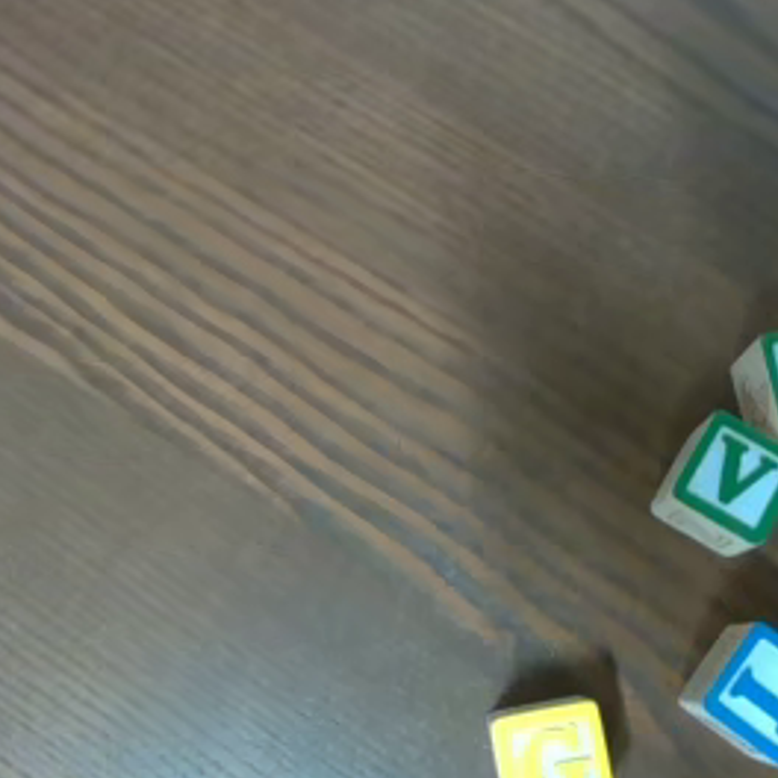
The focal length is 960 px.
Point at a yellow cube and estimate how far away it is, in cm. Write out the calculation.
Pixel: (546, 735)
Endpoints: (500, 772), (606, 751)
Size in the image = sqrt((606 - 500)^2 + (772 - 751)^2) = 108 px
True size: about 3.0 cm
Depth = focal length * true size / size in the image = 960 * 3.0 / 108 = 26.7 cm
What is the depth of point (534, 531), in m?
0.301
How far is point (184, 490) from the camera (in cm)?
29.9
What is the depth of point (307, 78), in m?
0.322
